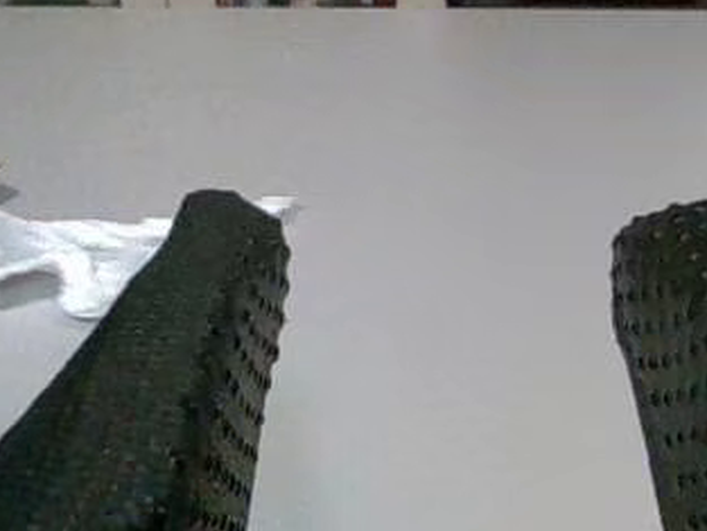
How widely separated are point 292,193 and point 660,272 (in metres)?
0.32

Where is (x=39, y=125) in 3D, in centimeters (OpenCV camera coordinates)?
(-17.2, -7.7, 50.0)

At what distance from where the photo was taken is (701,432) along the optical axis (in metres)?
0.08

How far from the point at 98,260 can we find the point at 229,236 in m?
0.27

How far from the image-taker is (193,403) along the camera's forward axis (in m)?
0.07

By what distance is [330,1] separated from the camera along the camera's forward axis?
117.6 centimetres

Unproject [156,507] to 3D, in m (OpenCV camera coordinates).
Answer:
(-0.013, 0.015, 0.062)

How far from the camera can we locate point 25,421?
6.7 cm

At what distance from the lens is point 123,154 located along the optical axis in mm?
456

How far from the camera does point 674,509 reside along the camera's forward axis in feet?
0.29

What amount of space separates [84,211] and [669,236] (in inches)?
13.31

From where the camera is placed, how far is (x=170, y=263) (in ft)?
0.27

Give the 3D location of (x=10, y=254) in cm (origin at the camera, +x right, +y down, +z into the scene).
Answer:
(-12.9, -0.5, 35.0)

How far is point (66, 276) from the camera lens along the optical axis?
1.100 feet

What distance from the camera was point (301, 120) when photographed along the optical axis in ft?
1.60
